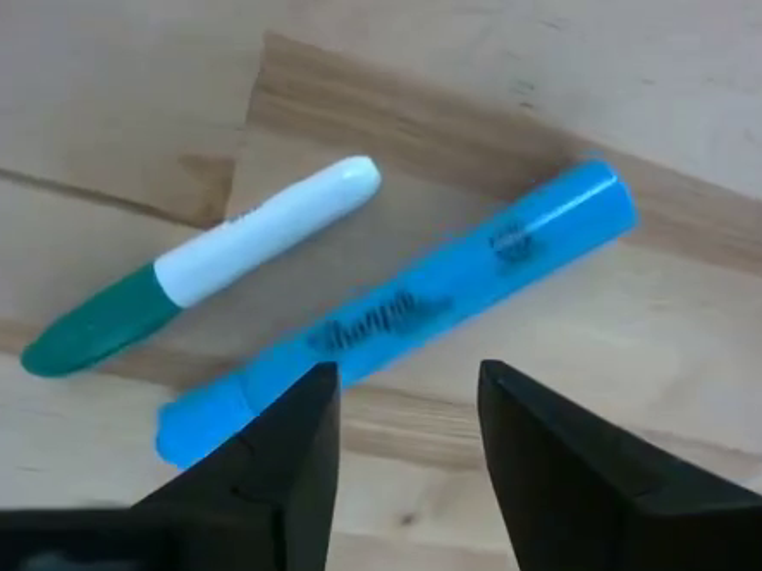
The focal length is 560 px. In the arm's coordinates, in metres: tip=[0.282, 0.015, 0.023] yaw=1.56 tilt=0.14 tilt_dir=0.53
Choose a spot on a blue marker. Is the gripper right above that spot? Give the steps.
Blue marker: at (405, 317)
Going straight down, the gripper lands at: (411, 348)
Error right in the image ≈ -0.002 m
Error up in the image ≈ 0.008 m
Image right, in the arm's axes = (cos(yaw), sin(yaw)) = (cos(1.56), sin(1.56)) = (0.011, 1.000)
Image up, in the arm's axes = (-sin(yaw), cos(yaw)) = (-1.000, 0.011)
Move = error right · image right + error up · image up = -0.002 · (0.011, 1.000) + 0.008 · (-1.000, 0.011) = (-0.008, -0.002) m
Target = tip + move = (0.282, 0.015) + (-0.008, -0.002) = (0.274, 0.013) m
Length of the move = √((-0.008)² + (-0.002)²) = 0.008 m
Lined up (within 0.02 m)? 0.008 < 0.02, so yes
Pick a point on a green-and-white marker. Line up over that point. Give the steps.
Green-and-white marker: at (207, 272)
Going straight down, the gripper lands at: (411, 348)
Error right in the image ≈ -0.043 m
Error up in the image ≈ 0.019 m
Image right, in the arm's axes = (cos(yaw), sin(yaw)) = (cos(1.56), sin(1.56)) = (0.011, 1.000)
Image up, in the arm's axes = (-sin(yaw), cos(yaw)) = (-1.000, 0.011)
Move = error right · image right + error up · image up = -0.043 · (0.011, 1.000) + 0.019 · (-1.000, 0.011) = (-0.019, -0.043) m
Target = tip + move = (0.282, 0.015) + (-0.019, -0.043) = (0.263, -0.028) m
Length of the move = √((-0.019)² + (-0.043)²) = 0.047 m
Lined up before the move (within 0.02 m)? 0.047 ≥ 0.02, so no
